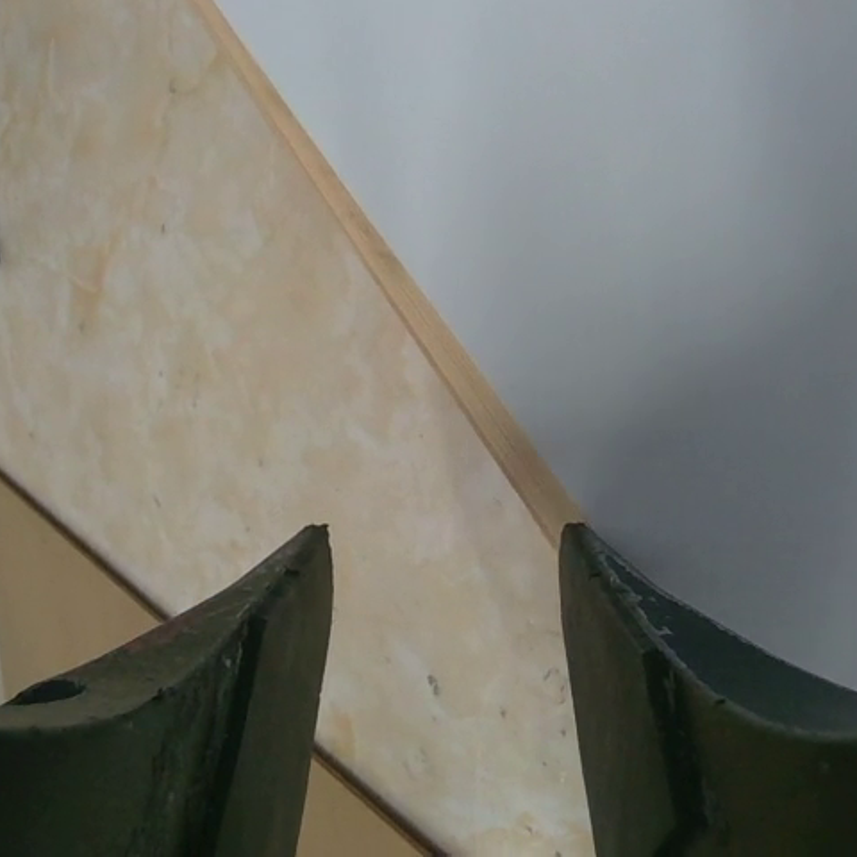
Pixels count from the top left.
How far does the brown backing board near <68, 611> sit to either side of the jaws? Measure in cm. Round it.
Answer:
left 20
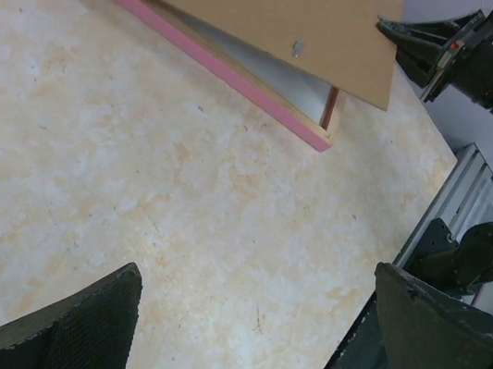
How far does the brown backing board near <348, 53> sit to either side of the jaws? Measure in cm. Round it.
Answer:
right 10
